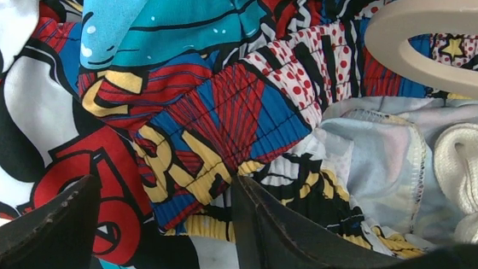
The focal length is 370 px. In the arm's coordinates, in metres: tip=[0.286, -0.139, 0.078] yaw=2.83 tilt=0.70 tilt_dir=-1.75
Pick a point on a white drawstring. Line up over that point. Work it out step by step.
White drawstring: at (476, 162)
Going straight down, the gripper lands at: (167, 184)
Gap right in the picture ≈ 0.143 m
Gap up in the picture ≈ 0.003 m
Picture right, in the arm's axes = (cos(yaw), sin(yaw)) = (cos(2.83), sin(2.83)) = (-0.952, 0.307)
Picture up, in the arm's axes = (-sin(yaw), cos(yaw)) = (-0.307, -0.952)
Move = gap right * picture right + gap up * picture up = 0.143 * (-0.952, 0.307) + 0.003 * (-0.307, -0.952) = (-0.137, 0.041) m
New position = tip + move = (0.286, -0.139) + (-0.137, 0.041) = (0.149, -0.098) m
Distance to move = sqrt((-0.137)^2 + 0.041^2) = 0.143 m
Lined up before the move (within 0.02 m)? 0.143 >= 0.02, so no
